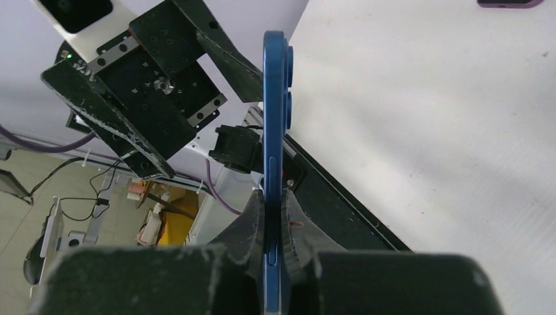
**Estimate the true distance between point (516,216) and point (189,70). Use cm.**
31.7

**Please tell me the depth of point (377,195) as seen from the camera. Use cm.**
38.1

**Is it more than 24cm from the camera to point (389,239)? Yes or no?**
Yes

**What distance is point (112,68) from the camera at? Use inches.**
8.8

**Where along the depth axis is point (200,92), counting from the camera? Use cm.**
25.5

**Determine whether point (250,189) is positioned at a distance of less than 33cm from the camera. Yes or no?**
No

